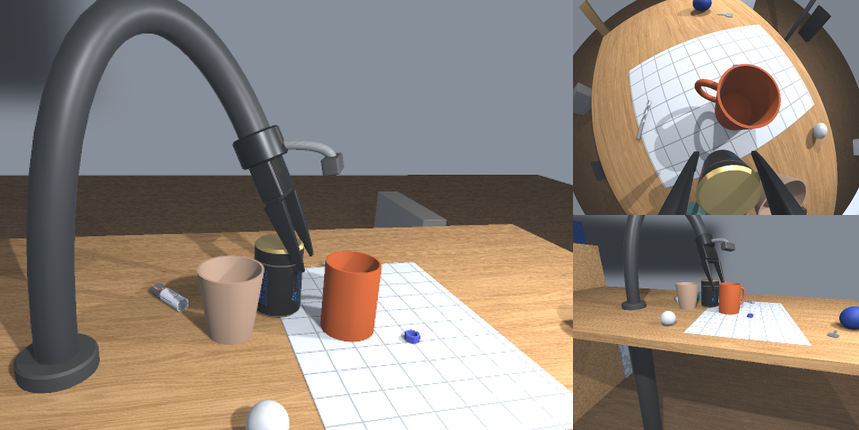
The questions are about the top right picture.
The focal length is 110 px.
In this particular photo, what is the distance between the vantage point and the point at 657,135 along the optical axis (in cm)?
20.4

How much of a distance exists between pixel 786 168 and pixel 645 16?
28.24 inches

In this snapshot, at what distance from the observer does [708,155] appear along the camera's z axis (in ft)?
0.658

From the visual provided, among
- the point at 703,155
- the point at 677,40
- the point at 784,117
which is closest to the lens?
the point at 703,155

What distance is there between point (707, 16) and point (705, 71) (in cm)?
23.2

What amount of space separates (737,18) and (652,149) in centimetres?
44.9

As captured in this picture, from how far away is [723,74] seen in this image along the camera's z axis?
123mm

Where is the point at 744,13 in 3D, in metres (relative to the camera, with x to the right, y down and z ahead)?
(0.104, -0.350, 0.303)

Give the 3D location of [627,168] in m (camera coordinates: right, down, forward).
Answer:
(-0.216, 0.147, 0.183)

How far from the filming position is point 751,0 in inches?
43.03

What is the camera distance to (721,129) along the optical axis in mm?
212

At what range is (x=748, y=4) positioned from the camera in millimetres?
1168

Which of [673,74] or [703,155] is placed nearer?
[703,155]

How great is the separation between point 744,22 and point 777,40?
123mm

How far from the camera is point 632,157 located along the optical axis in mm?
190

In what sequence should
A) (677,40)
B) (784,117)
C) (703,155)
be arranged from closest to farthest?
(703,155)
(784,117)
(677,40)

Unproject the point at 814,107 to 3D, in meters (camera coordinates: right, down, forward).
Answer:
(0.280, 0.001, 0.231)

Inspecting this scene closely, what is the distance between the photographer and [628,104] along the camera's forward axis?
217 millimetres

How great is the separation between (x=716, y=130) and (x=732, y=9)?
432mm

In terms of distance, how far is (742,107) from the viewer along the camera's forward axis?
0.717ft

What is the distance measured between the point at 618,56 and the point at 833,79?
2807mm

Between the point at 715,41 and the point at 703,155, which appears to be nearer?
the point at 703,155

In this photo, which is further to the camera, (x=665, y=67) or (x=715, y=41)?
(x=715, y=41)
